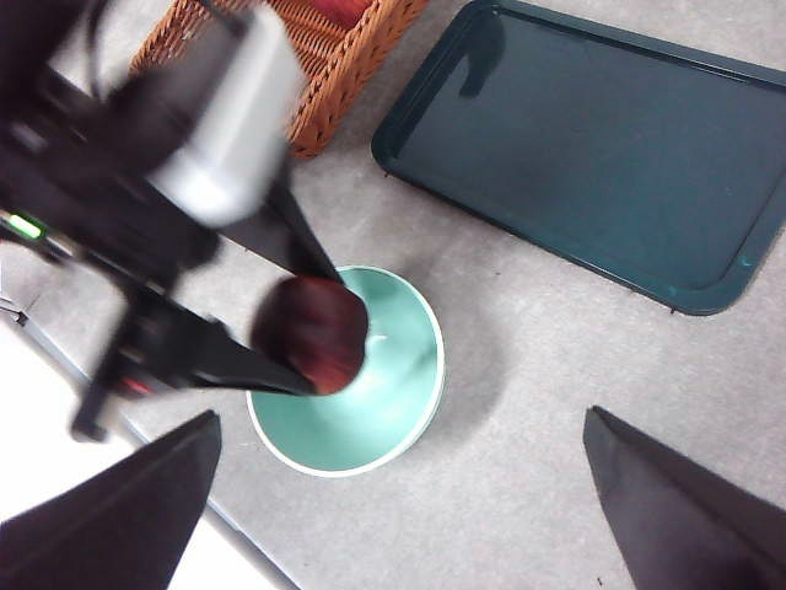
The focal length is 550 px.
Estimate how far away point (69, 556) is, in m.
0.075
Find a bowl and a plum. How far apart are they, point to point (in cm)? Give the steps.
Bowl: pixel (382, 407), depth ≈ 35.0 cm
Plum: pixel (313, 333), depth ≈ 23.8 cm
Gap in the image plane ≈ 6.1 cm
Depth gap = 35.0 - 23.8 = 11.2 cm
Total distance = sqrt(gap in the image plane^2 + depth gap^2) = sqrt(6.1^2 + 11.2^2) = 12.8 cm
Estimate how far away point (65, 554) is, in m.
0.074
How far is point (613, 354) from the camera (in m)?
0.319
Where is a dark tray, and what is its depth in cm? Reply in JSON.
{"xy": [590, 148], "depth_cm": 36.6}
